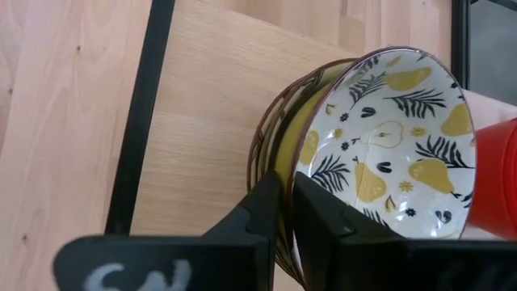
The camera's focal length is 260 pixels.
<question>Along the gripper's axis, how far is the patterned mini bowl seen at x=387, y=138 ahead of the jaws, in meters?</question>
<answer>0.046 meters along the approach axis.</answer>
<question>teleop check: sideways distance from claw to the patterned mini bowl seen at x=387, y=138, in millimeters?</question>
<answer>My estimate is 63 millimeters to the right.</answer>
